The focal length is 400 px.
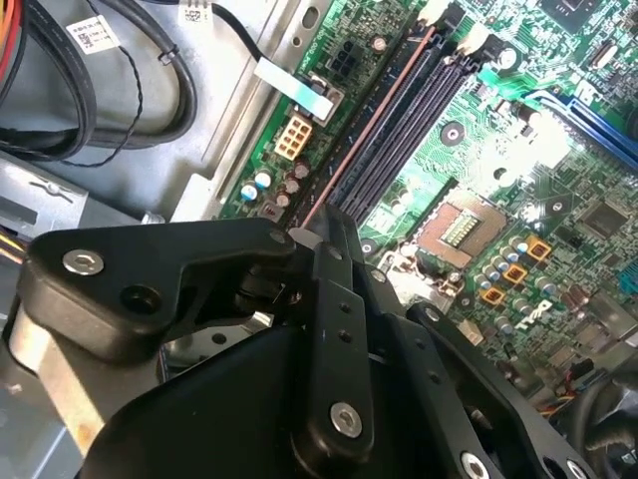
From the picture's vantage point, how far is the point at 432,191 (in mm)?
208

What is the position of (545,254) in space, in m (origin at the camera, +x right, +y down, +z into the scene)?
(0.127, 0.009, 0.219)

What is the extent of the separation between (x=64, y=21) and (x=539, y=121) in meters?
0.225

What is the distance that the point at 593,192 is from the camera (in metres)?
0.209

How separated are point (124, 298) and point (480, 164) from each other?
184mm

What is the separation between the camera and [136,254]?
77 mm

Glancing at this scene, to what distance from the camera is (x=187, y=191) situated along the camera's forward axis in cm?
20.9

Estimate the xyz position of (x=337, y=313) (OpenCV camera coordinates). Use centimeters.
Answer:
(0.4, 1.7, 8.8)

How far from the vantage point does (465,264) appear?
22.7 cm

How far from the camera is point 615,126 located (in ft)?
0.626

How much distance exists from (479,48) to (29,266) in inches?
6.72

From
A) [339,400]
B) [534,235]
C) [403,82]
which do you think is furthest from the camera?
[534,235]

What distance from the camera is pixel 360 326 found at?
8.7 cm

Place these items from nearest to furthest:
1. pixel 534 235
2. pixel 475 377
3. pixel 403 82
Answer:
pixel 475 377 < pixel 403 82 < pixel 534 235

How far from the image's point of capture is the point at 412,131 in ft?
0.612

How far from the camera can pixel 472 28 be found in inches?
6.19

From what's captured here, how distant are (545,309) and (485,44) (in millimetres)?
170

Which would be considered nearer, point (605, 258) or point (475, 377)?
point (475, 377)

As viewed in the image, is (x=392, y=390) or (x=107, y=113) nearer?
(x=392, y=390)

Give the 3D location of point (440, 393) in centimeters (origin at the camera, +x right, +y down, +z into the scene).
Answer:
(2.4, 3.0, 7.7)

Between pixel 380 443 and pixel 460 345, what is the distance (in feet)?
0.157

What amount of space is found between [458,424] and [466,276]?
17.4 cm
